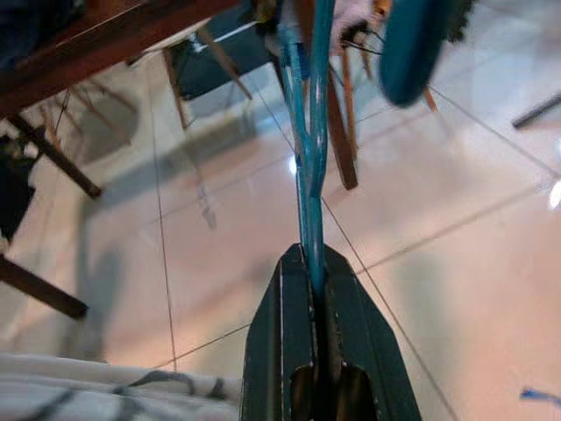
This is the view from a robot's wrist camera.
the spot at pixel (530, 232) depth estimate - 84.4 centimeters
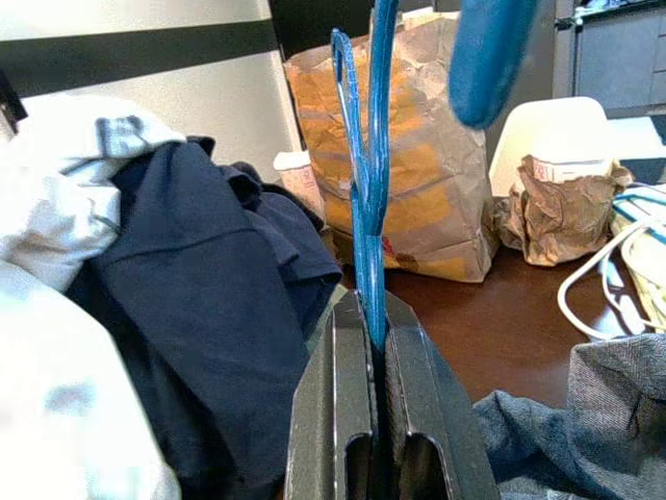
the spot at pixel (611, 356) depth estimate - 17.2 centimeters
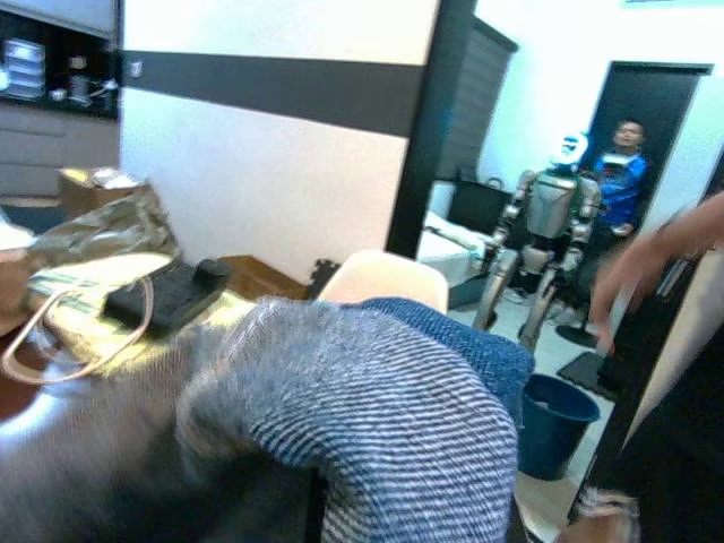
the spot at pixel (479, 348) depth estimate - 8.9 centimeters
